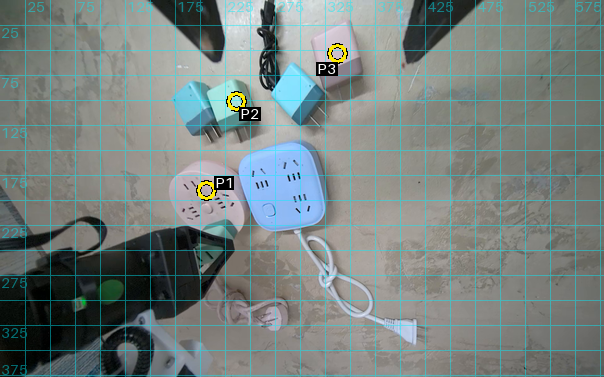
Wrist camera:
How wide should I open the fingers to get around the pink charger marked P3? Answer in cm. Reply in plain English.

roughly 4.0 cm

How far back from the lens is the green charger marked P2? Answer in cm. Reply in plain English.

23.4 cm, roughly.

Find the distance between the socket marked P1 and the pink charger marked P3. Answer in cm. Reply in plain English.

About 21.5 cm apart.

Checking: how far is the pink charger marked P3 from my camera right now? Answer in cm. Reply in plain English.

About 19.9 cm from the camera.

